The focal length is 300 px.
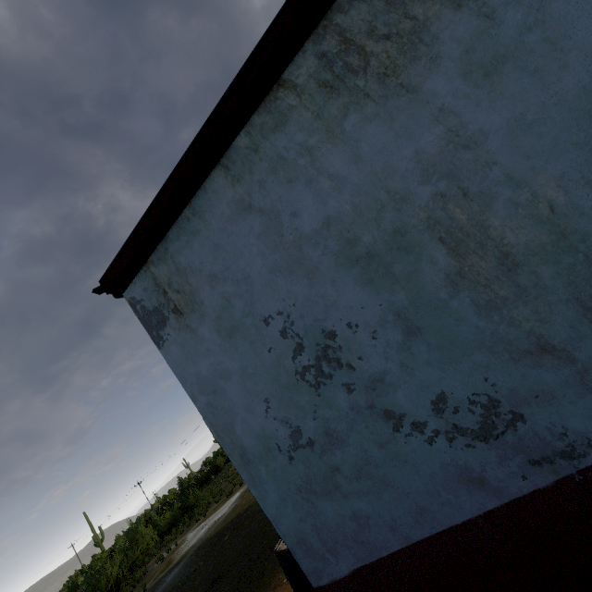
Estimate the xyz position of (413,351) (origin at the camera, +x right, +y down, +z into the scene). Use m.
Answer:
(0.78, 0.37, 1.98)

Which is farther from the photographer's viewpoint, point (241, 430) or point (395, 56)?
point (241, 430)

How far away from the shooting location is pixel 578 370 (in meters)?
1.64

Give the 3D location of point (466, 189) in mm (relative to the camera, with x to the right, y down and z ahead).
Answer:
(1033, -647, 1792)

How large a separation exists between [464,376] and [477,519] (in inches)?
36.7

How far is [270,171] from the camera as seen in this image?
2307 mm

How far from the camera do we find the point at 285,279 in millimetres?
2322

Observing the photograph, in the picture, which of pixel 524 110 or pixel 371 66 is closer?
pixel 524 110

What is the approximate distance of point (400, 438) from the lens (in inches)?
81.0

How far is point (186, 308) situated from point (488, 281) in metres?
2.39

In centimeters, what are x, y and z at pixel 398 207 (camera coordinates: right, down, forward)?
(67, -58, 195)

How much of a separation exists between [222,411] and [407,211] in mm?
2237

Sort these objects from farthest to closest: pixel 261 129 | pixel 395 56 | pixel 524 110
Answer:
pixel 261 129, pixel 395 56, pixel 524 110

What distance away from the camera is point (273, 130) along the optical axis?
2.27m

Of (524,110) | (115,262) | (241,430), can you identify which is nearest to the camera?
(524,110)

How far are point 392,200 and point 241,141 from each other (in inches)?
51.5

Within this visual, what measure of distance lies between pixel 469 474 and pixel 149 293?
9.84ft

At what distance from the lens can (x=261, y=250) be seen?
2389 mm

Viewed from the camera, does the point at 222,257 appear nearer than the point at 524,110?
No

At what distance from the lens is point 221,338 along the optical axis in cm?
261

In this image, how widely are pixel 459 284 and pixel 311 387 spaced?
127 cm

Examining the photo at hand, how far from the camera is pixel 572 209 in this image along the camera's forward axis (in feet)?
5.26

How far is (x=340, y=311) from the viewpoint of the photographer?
216 cm
